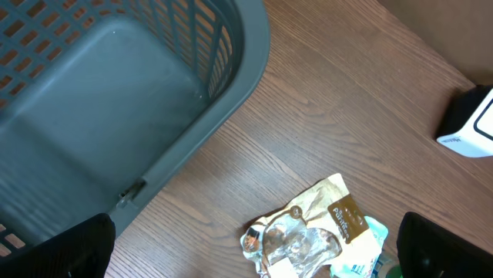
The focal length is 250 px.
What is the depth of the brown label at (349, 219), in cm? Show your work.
Actual size ≈ 6.8 cm
Endpoints: (339, 200), (357, 235)
Apparent size = √((357 - 339)² + (235 - 200)²) = 39 px
Distance from the camera = focal length · actual size / apparent size = 250 · 6.8 / 39 = 43.6 cm
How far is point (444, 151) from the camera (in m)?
0.505
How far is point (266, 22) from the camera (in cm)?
18.5
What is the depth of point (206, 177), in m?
0.445
